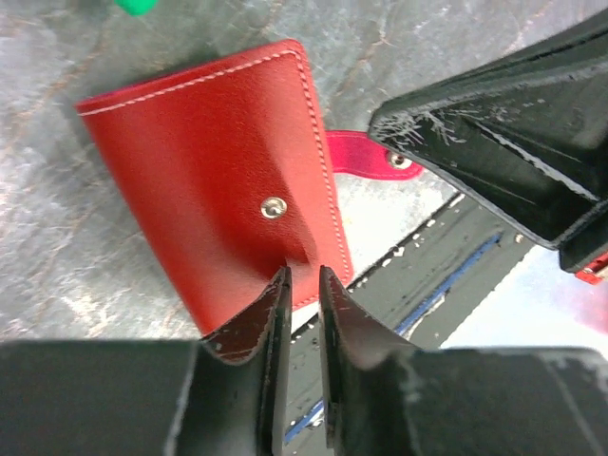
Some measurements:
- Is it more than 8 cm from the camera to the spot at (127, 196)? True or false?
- True
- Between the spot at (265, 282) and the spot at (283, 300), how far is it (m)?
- Around 0.045 m, point to point.
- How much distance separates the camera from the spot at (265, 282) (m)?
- 0.154 m from the camera.
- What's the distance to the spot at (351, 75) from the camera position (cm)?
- Depth: 18.0 cm.
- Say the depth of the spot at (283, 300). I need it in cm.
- 11.1 cm or so.
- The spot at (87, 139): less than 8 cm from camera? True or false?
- False
